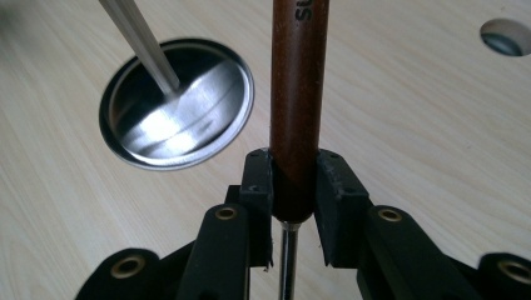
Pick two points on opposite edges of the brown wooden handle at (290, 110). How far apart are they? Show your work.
Real size ≈ 1.6 cm
Opposite edges: (271, 110), (320, 111)
Size in the image = √((320 − 271)² + (111 − 110)²) = 49 px
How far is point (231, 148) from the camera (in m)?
0.234
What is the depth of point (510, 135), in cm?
22.2
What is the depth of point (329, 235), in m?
0.077
